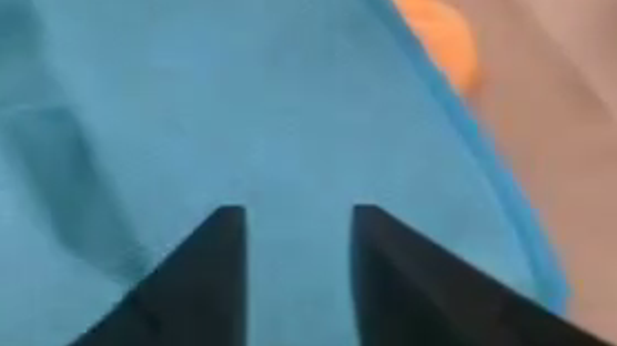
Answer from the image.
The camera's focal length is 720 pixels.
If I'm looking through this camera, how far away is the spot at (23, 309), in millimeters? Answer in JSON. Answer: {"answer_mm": 179}
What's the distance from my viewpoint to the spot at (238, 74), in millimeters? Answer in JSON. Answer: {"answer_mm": 214}
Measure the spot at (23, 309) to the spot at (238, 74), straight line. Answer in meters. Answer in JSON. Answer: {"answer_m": 0.090}
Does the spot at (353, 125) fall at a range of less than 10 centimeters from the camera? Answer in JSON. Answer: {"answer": false}
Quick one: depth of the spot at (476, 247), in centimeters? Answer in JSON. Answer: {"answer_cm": 18.8}
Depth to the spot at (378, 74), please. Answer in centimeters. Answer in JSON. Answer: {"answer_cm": 21.5}
